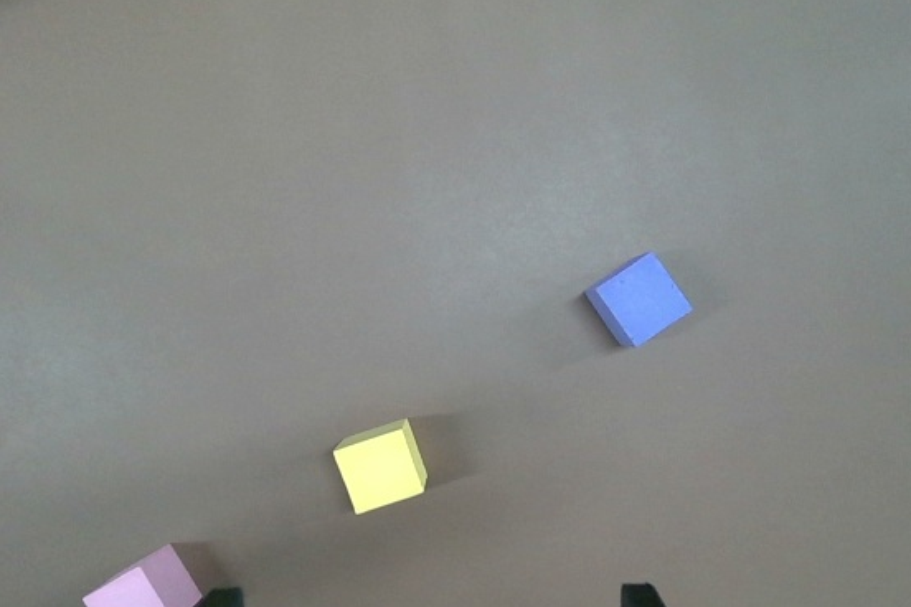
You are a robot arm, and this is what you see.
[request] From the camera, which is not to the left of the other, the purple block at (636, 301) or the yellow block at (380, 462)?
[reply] the purple block
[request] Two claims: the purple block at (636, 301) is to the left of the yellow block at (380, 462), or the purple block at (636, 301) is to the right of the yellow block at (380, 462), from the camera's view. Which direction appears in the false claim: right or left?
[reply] left
